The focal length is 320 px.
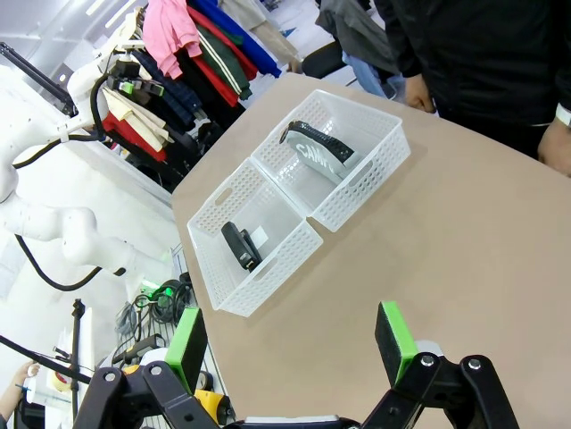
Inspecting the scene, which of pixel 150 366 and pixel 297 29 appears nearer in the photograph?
pixel 150 366

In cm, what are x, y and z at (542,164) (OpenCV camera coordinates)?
(35.8, -7.8, 34.9)

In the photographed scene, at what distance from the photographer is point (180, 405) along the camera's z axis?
7.6 cm

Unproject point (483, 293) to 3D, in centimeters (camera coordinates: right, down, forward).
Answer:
(23.6, 8.7, 33.3)

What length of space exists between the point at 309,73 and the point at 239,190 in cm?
171.6

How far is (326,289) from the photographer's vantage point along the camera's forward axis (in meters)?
0.488

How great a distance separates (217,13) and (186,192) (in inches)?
51.26

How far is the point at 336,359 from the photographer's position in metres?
0.411

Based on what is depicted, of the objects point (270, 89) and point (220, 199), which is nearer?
point (220, 199)

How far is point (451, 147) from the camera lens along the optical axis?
47.0cm

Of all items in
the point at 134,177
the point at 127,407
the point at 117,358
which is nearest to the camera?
the point at 127,407

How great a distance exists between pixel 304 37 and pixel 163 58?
216.7 centimetres

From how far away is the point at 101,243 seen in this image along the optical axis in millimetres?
900

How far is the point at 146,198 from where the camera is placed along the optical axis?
205.1cm

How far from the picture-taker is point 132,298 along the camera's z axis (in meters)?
1.001

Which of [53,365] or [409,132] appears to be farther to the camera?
[53,365]

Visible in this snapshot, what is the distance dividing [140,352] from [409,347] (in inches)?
39.51

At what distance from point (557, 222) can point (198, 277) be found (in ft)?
2.269

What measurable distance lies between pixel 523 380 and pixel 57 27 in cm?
453.0

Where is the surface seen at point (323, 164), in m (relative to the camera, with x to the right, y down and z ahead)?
(0.069, -0.103, 0.589)

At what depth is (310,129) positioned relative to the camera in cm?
57.4

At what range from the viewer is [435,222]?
42.6cm

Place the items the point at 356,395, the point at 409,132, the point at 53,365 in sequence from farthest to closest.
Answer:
the point at 53,365 → the point at 409,132 → the point at 356,395
